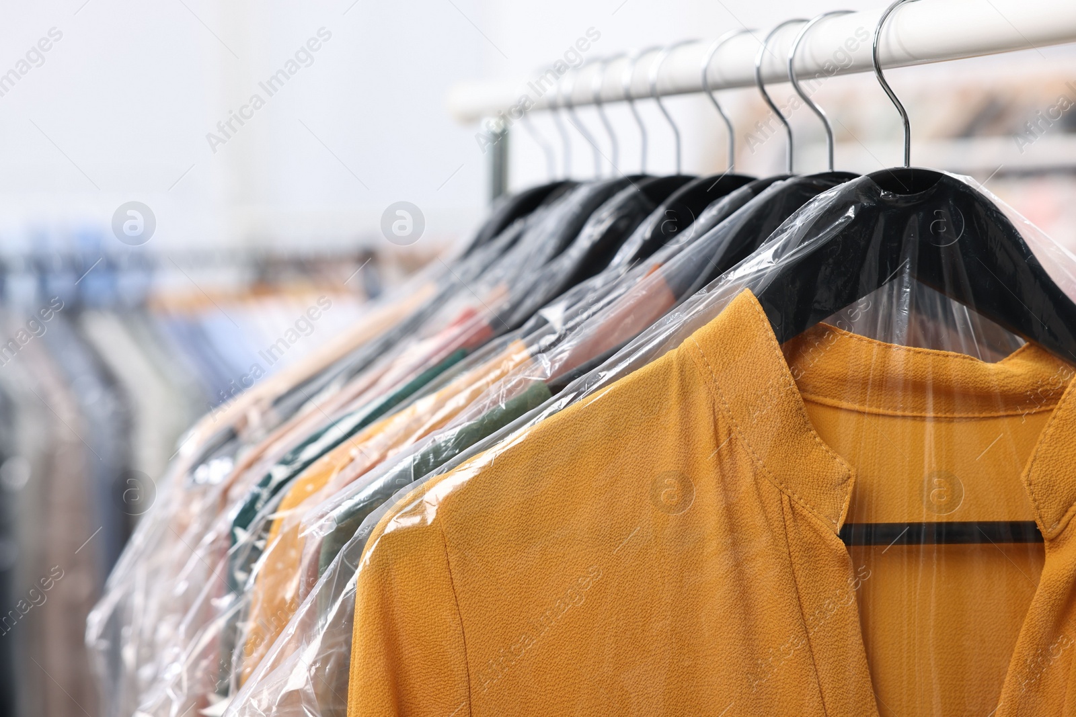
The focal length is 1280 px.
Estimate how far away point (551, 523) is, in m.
0.765
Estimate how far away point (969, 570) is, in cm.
84.4
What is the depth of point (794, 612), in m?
0.773
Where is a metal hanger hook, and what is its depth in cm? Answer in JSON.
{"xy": [797, 80], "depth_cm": 90.1}
